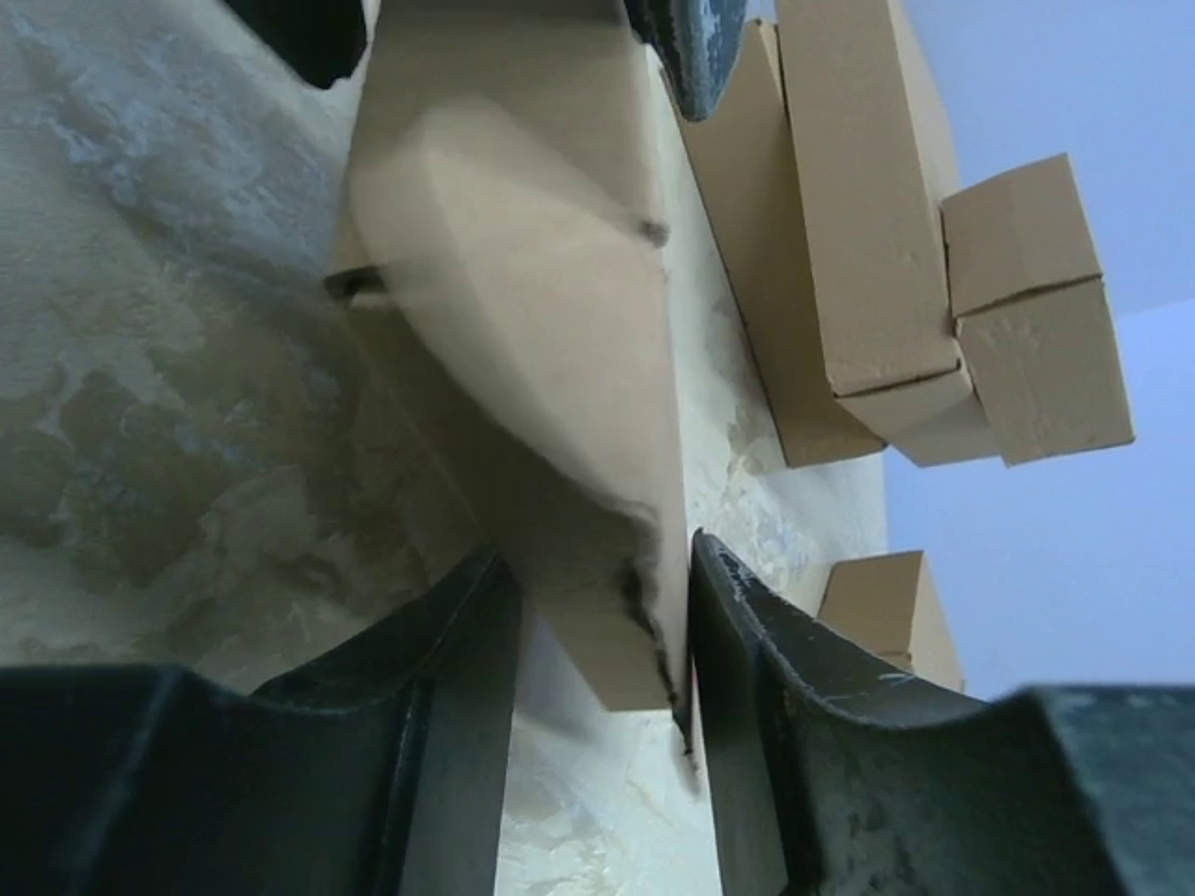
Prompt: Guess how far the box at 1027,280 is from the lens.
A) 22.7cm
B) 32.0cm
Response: B)

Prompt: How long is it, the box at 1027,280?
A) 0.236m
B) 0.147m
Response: B)

